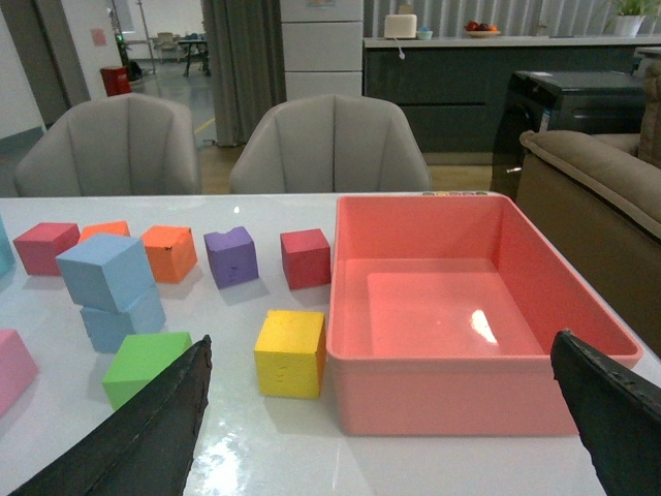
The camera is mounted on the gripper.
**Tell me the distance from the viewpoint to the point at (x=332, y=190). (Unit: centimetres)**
About 107.2 centimetres from the camera.

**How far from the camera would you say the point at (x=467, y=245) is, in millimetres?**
The depth is 619 millimetres.

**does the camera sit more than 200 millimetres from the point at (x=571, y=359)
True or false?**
false

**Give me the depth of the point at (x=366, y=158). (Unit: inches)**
It's 40.6 inches away.

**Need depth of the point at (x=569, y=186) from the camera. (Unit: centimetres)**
The depth is 137.4 centimetres.

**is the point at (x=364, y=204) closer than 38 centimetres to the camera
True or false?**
false

